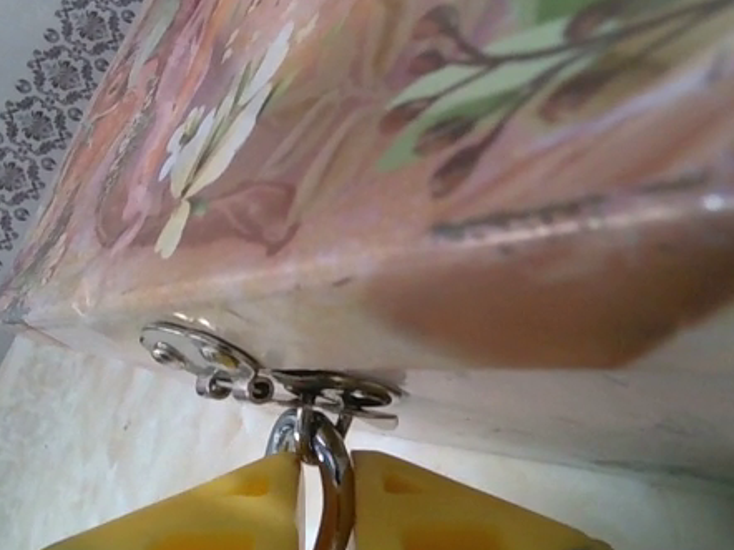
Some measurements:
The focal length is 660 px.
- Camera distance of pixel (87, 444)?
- about 32.4 centimetres
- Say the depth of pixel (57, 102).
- about 64.9 centimetres
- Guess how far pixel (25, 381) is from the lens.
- about 49.3 centimetres
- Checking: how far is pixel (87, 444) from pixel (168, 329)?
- about 28.3 centimetres
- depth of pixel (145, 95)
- about 13.4 centimetres
